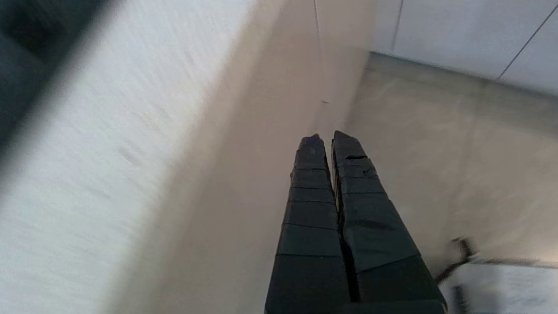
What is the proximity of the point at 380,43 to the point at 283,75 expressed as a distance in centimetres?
74.2

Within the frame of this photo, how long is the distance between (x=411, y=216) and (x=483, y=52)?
19.12 inches

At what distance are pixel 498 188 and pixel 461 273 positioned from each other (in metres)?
0.41

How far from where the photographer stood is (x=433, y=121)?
1015 millimetres

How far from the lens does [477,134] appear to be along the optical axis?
98.0cm

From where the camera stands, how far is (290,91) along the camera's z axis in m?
0.39

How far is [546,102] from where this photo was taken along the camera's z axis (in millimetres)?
967

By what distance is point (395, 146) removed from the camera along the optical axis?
101.5 cm

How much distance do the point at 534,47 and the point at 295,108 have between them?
2.390 feet

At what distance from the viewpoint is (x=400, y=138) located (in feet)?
3.35

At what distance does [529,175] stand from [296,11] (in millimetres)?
941

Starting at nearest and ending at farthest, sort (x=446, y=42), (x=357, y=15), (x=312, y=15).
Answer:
(x=312, y=15), (x=357, y=15), (x=446, y=42)

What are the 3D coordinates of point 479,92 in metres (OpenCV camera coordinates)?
(0.626, -0.202, 1.013)

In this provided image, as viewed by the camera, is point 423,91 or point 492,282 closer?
point 492,282

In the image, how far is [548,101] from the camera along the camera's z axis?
968mm

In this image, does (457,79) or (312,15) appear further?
(457,79)

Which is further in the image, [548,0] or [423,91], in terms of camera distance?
[423,91]

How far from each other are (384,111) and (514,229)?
0.50 meters

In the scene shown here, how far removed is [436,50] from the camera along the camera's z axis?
0.92m

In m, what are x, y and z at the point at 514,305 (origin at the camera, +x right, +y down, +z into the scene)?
(0.454, 0.286, 0.614)

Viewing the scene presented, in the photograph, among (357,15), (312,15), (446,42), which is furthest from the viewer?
(446,42)

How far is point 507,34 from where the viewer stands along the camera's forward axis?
77.2 centimetres

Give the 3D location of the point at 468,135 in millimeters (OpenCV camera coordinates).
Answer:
(575, -65, 985)
